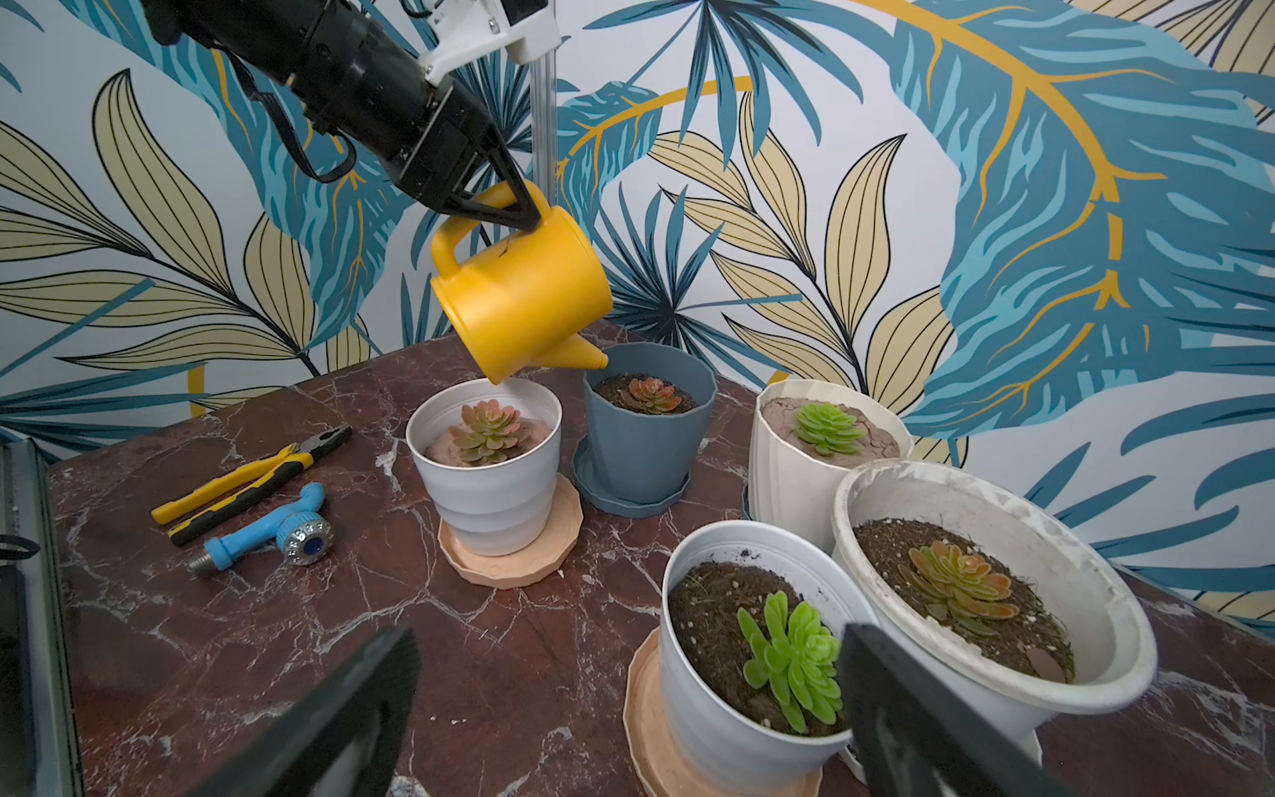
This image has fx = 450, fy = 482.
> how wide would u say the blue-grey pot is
11.7 cm
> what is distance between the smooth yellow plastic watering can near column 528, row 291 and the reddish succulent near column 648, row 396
18.6 cm
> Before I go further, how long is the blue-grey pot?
16.6 cm
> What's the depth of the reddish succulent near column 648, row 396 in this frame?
45.6 cm
